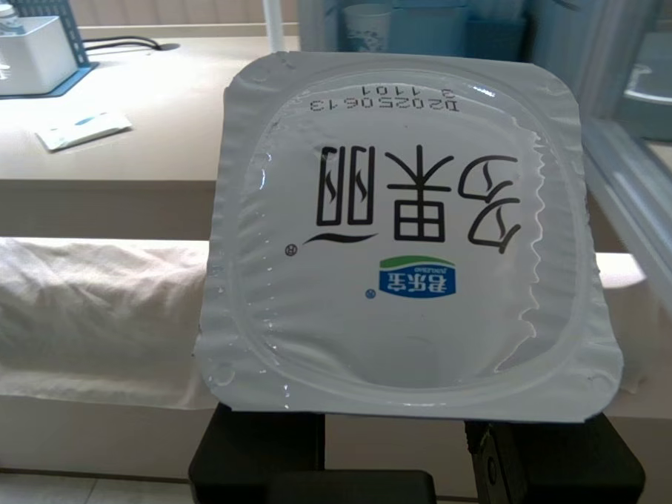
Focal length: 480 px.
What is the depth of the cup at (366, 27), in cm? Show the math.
Real span ≈ 6.4 cm
Opposite edges: (345, 27), (389, 27)
Span in pixels = 389 - 345 = 44 px
Depth = focal length × real span / span in pixels = 480 × 6.4 / 44 = 69.8 cm
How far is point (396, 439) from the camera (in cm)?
100.4
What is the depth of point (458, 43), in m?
0.79
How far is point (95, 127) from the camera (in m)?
0.75
